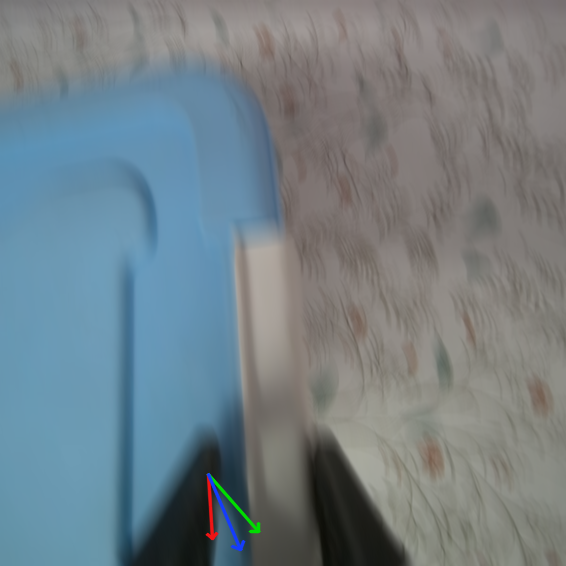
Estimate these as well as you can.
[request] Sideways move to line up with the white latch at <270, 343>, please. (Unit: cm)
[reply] right: 0.2 cm
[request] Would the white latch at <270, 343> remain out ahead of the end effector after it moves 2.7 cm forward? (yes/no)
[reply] no
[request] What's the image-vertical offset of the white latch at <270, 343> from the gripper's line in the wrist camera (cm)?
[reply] up: 2.7 cm
